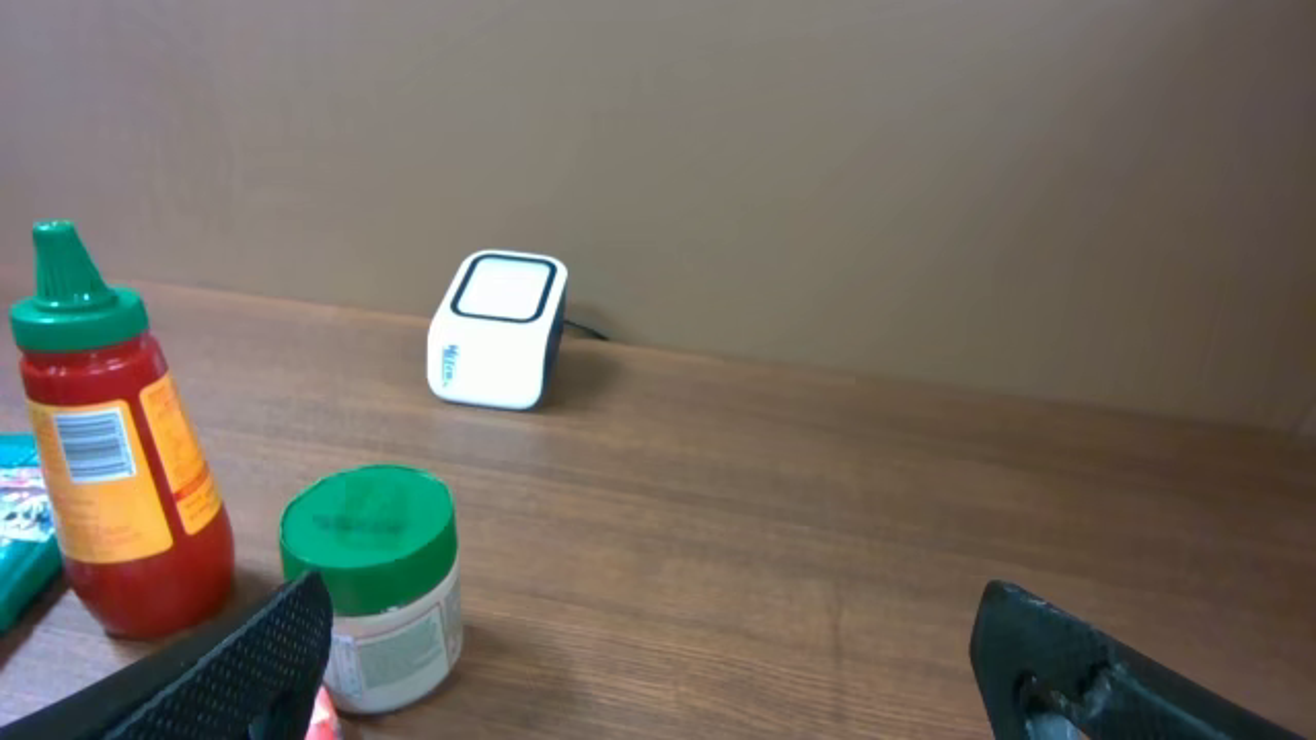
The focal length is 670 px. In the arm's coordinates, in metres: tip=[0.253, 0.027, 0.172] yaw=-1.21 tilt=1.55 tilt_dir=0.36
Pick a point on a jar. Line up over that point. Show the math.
Jar: at (367, 527)
Where the gripper would land: below the picture
Offset right in the picture ~ -0.100 m
Offset up in the picture ~ 0.131 m
Picture right, in the arm's axes = (cos(yaw), sin(yaw)) = (cos(-1.21), sin(-1.21)) = (0.353, -0.936)
Picture up, in the arm's axes = (-sin(yaw), cos(yaw)) = (0.936, 0.353)
Move = offset right * picture right + offset up * picture up = -0.100 * (0.353, -0.936) + 0.131 * (0.936, 0.353) = (0.087, 0.140) m
Goal = tip + move = (0.253, 0.027) + (0.087, 0.140) = (0.340, 0.167) m
Distance to move = sqrt(0.087**2 + 0.140**2) = 0.165 m
Already lined up (within 0.02 m)? 0.165 >= 0.02, so no
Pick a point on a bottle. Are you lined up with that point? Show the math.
Bottle: at (144, 535)
Where the gripper would land: below the picture
Offset right in the picture ~ -0.200 m
Offset up in the picture ~ 0.143 m
Picture right, in the arm's axes = (cos(yaw), sin(yaw)) = (cos(-1.21), sin(-1.21)) = (0.353, -0.936)
Picture up, in the arm's axes = (-sin(yaw), cos(yaw)) = (0.936, 0.353)
Move = offset right * picture right + offset up * picture up = -0.200 * (0.353, -0.936) + 0.143 * (0.936, 0.353) = (0.063, 0.238) m
Goal = tip + move = (0.253, 0.027) + (0.063, 0.238) = (0.316, 0.265) m
Distance to move = sqrt(0.063**2 + 0.238**2) = 0.246 m
Lined up (within 0.02 m)? 0.246 >= 0.02, so no
